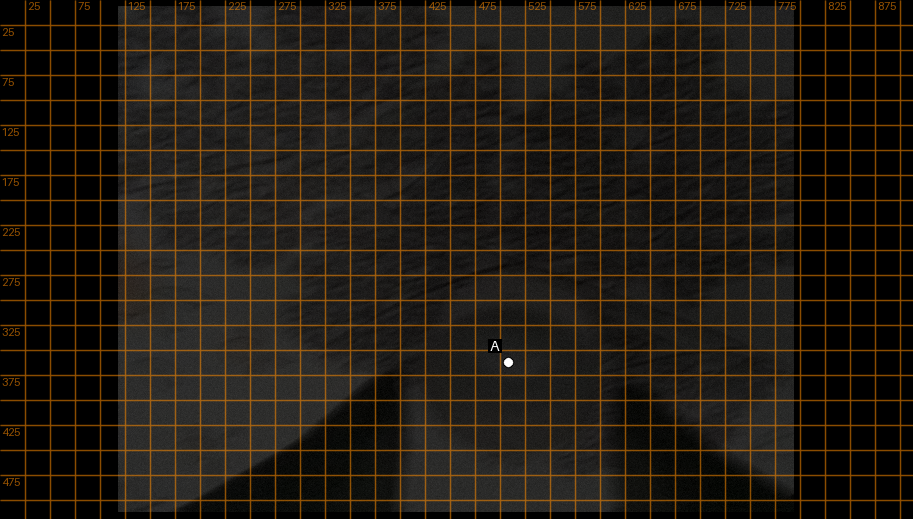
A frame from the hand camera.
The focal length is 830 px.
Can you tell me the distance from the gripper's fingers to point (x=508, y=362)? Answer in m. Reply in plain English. I'd put it at 0.007 m.
